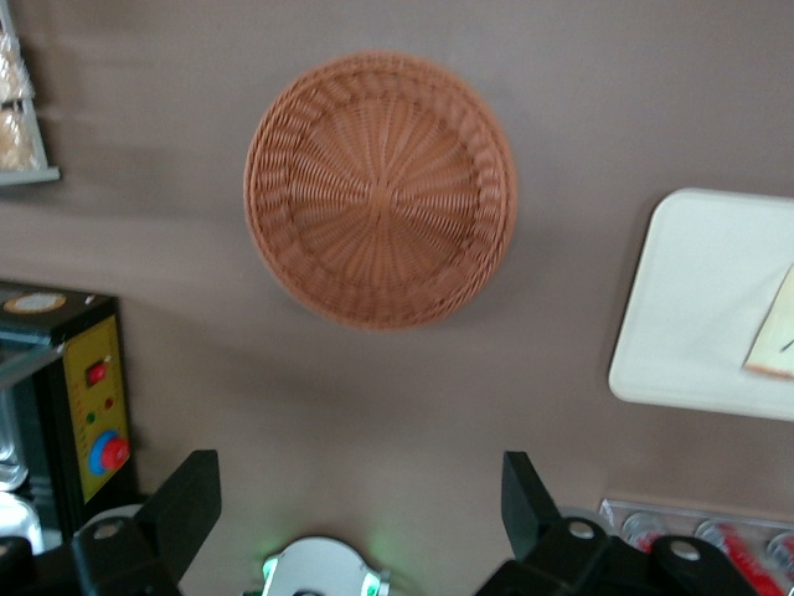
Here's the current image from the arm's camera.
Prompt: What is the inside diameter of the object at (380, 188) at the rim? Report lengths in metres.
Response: 0.276 m

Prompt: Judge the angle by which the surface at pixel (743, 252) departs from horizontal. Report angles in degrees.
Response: 0°

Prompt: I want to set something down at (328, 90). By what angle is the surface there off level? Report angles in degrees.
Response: 55°

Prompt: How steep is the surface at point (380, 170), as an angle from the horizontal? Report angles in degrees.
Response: 1°

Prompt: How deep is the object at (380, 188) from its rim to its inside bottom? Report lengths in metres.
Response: 0.047 m

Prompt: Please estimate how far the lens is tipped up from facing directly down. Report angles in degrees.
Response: 20°

